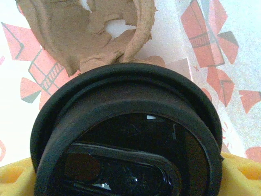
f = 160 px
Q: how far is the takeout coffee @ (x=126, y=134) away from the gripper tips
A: Approximately 3.3cm.
